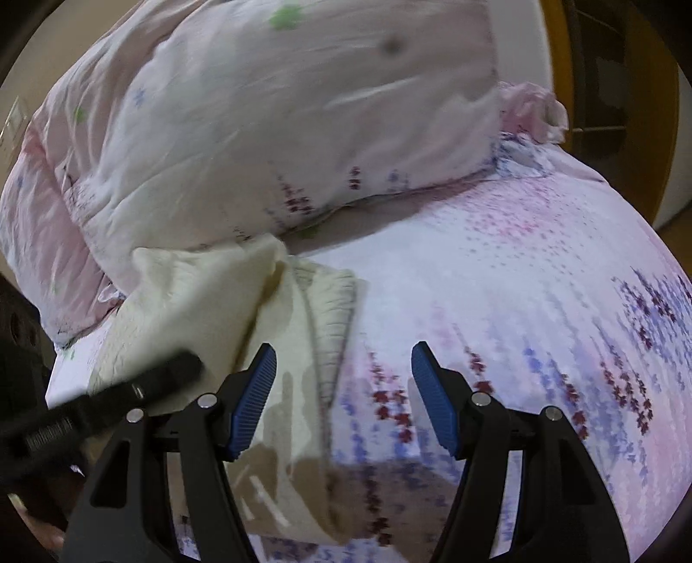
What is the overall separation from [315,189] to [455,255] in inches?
4.99

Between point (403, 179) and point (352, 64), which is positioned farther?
point (403, 179)

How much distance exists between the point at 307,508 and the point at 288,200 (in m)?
0.224

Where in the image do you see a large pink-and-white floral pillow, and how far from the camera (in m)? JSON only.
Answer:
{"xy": [267, 124], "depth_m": 0.155}

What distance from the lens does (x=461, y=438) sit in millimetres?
61

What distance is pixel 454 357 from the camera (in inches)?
5.86

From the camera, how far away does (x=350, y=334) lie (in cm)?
18.5

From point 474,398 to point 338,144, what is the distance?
18.4 centimetres

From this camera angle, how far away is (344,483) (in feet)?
0.397

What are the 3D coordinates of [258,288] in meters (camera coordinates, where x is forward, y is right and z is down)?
(0.194, -0.065, 0.004)

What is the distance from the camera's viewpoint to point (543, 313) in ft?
0.461

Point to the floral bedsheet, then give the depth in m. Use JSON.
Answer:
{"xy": [498, 282], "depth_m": 0.169}

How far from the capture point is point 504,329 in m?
0.147

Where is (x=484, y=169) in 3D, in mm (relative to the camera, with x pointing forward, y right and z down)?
(241, 152, -124)

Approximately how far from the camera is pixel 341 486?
0.120m

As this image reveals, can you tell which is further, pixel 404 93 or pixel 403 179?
pixel 403 179

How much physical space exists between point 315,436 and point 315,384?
0.033 m

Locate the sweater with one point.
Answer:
(208, 303)

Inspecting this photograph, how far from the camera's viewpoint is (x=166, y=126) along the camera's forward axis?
0.470 feet

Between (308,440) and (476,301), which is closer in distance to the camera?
(308,440)
